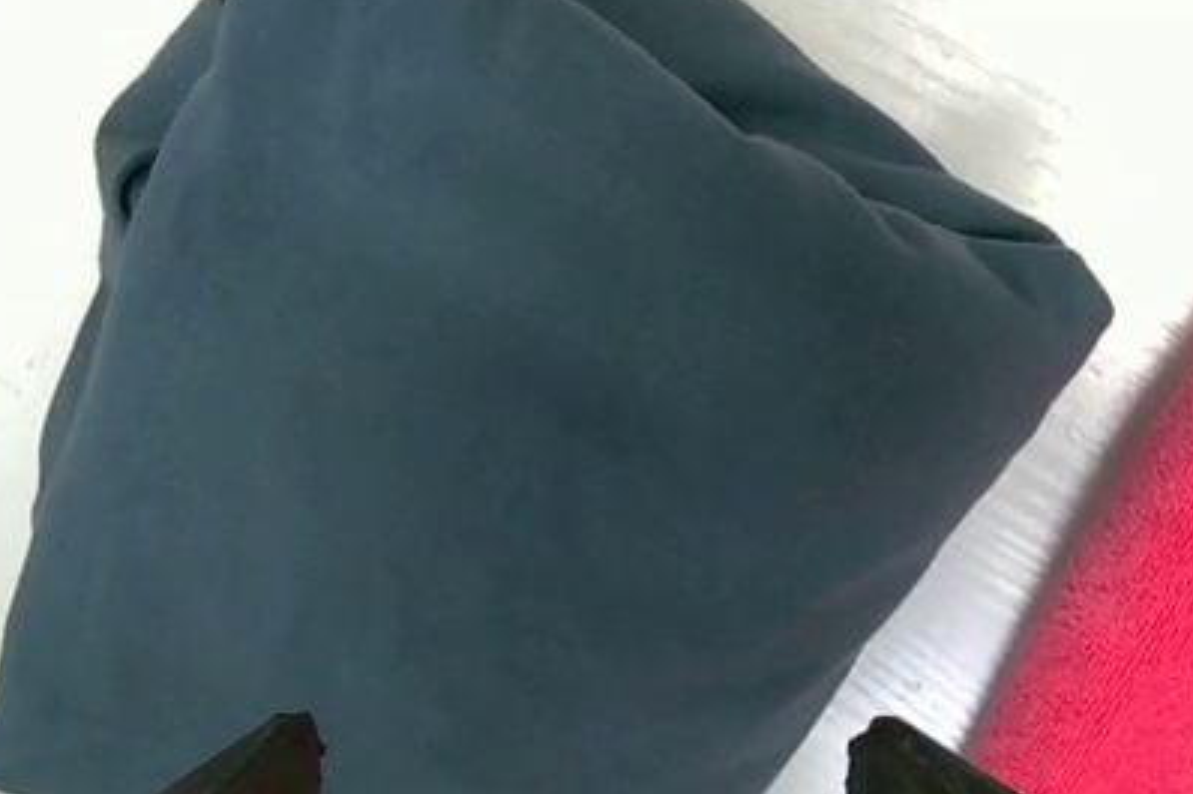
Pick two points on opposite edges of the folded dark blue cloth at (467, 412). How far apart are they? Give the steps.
True size: about 16.8 cm
Edges: (241, 730), (754, 13)
Size in the image = sqrt((754 - 241)^2 + (730 - 13)^2) = 882 px
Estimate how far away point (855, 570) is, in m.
0.21
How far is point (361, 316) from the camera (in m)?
0.20
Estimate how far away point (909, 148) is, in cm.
20.5
